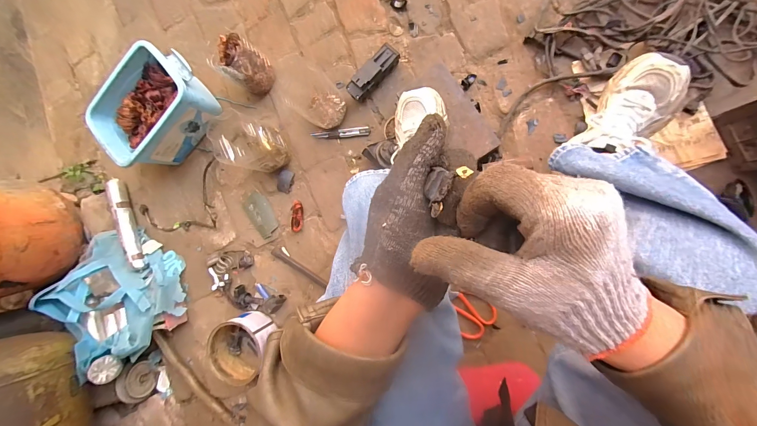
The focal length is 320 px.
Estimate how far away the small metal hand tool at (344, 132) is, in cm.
79.1
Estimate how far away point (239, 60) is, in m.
0.74
